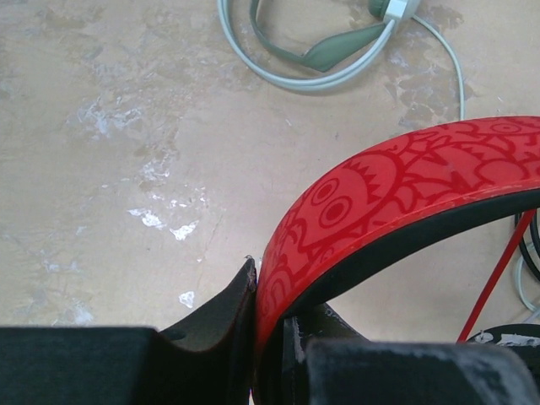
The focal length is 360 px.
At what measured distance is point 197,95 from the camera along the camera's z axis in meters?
0.396

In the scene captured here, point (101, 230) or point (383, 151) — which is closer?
point (383, 151)

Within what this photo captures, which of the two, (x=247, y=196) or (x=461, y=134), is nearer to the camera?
(x=461, y=134)

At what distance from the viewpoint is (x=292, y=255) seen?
3.39 inches

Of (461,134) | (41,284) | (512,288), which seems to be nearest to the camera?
(461,134)

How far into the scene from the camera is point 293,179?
0.387 m

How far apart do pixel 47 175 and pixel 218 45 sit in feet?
0.746

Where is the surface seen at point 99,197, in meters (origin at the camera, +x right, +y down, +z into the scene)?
(-0.178, -0.005, 0.395)

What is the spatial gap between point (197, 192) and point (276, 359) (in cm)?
31.0

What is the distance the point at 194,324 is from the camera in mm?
86

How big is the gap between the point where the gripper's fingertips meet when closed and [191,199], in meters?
0.258

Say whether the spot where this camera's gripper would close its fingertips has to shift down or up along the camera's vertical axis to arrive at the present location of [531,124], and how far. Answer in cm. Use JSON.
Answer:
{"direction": "up", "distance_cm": 4.4}

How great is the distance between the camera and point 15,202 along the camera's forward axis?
40.0cm

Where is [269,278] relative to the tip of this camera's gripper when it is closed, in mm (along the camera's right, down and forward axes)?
(-3, -7, -55)

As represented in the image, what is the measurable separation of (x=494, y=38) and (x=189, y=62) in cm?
33.8

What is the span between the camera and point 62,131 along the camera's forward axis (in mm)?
401

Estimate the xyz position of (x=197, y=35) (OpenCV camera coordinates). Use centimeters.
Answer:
(-7.7, -18.1, 40.0)

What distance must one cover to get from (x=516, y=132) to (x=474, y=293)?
359 millimetres

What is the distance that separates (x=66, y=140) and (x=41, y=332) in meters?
0.419

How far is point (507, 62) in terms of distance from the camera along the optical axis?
0.383 meters

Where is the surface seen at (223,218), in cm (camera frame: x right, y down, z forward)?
(-4.8, 1.7, 38.8)

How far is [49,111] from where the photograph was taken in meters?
0.403

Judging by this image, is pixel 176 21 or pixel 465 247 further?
pixel 176 21

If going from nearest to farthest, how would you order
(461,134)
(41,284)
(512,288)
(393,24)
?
(461,134), (393,24), (512,288), (41,284)

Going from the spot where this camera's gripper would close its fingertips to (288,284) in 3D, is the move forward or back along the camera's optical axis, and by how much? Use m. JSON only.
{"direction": "back", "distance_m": 0.065}

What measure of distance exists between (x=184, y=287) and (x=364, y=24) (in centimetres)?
34.4

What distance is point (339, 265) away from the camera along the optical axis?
0.250 ft
